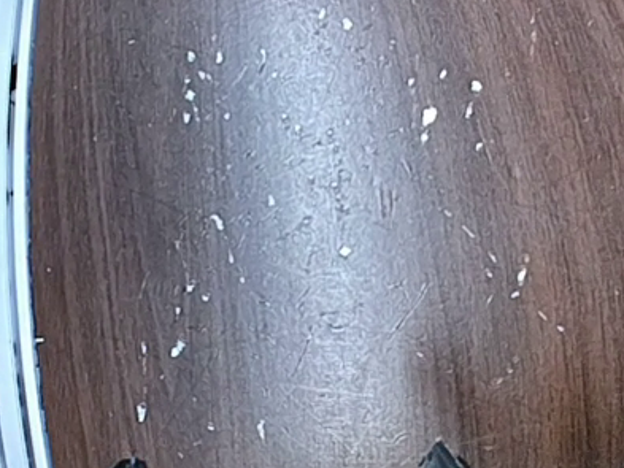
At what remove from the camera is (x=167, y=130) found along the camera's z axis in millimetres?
187

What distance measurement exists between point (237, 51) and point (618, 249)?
13.3 centimetres

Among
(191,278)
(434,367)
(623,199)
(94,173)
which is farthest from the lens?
(94,173)

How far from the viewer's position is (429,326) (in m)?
0.141

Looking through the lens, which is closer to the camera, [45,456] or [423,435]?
[423,435]

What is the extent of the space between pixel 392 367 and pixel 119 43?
164 millimetres

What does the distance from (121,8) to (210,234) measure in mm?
110

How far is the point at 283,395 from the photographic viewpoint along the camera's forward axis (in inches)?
6.32

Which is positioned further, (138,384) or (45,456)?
(45,456)

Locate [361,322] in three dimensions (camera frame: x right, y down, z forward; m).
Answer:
(0.014, 0.025, 0.150)

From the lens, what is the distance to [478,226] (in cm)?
13.7

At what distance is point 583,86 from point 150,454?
18.8 centimetres

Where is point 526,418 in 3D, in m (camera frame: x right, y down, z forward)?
(0.056, 0.048, 0.128)

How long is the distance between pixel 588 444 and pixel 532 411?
0.018 metres

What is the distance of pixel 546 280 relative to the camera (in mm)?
128

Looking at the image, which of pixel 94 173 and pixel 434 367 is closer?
pixel 434 367

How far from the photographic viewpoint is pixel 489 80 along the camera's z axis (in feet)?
0.446

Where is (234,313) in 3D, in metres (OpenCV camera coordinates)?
(-0.025, 0.025, 0.170)

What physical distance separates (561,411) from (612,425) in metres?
0.014

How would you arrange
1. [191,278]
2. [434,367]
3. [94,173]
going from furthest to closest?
[94,173]
[191,278]
[434,367]

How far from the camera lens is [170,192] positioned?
185 millimetres

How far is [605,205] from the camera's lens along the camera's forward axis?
121mm

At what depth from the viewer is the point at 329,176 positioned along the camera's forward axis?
157 mm
